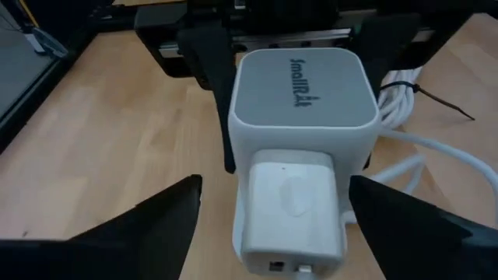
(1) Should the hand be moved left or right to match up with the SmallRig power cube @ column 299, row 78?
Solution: Right
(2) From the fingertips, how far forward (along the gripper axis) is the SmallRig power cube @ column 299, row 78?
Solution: 20 mm
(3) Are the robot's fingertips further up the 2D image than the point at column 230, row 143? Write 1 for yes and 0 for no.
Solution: 0
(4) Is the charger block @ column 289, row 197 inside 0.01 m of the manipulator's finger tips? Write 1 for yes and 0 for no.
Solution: 0
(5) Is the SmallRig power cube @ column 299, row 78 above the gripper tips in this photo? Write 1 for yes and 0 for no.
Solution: 1
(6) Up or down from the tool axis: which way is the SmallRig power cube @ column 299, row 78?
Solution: Up
